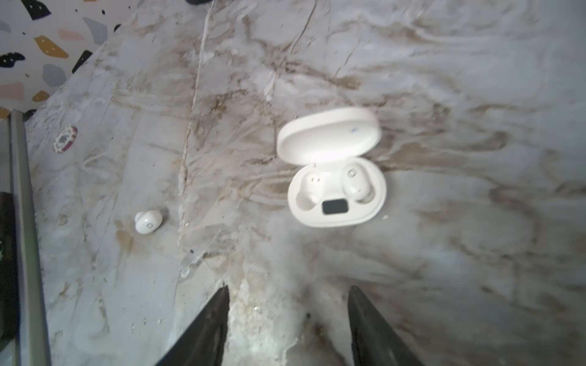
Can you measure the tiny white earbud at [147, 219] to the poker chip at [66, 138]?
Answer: 23.8 centimeters.
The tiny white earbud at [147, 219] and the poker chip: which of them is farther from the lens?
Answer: The poker chip.
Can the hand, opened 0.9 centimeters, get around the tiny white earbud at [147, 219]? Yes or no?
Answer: No.
